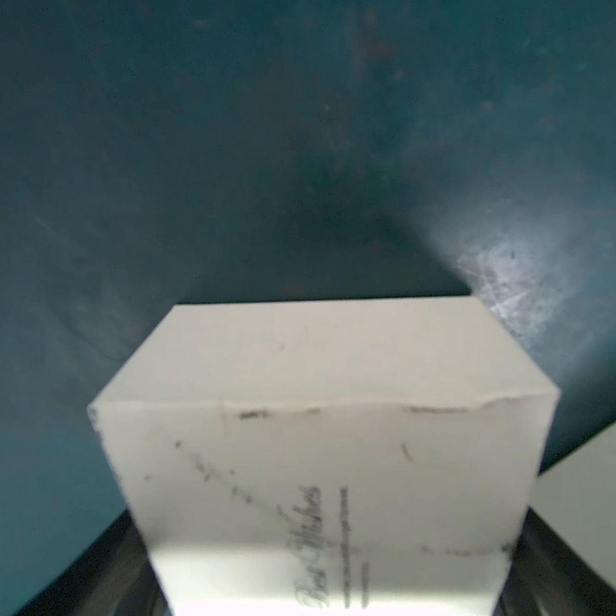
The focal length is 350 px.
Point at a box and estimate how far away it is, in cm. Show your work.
Location: (323, 439)
Edge pixels: (107, 456), (540, 456)
Apparent size = 540 - 107 = 433 px
Actual size: about 7.7 cm
Distance from the camera = focal length * actual size / apparent size = 350 * 7.7 / 433 = 6.2 cm
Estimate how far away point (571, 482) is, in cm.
9.8
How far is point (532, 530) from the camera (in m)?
0.072
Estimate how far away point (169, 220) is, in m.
0.079
